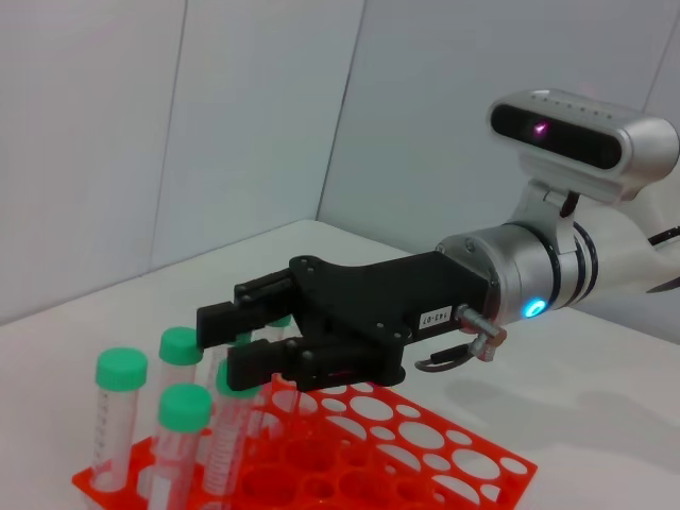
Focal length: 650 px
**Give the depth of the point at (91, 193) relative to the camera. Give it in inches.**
approx. 21.8 inches

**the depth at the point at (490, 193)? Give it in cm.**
approx. 92.7 centimetres

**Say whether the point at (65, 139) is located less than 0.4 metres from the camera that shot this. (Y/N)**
N

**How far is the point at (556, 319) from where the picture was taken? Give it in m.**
approx. 0.833 metres

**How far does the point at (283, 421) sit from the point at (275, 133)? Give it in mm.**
approx. 503 millimetres

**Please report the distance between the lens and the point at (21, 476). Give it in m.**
approx. 0.361 metres

